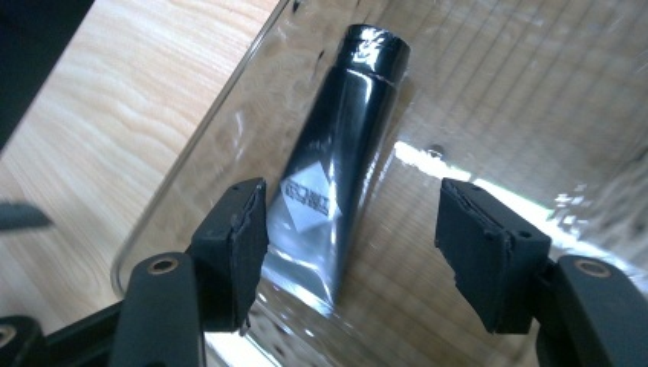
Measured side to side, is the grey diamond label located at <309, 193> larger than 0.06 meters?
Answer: No.
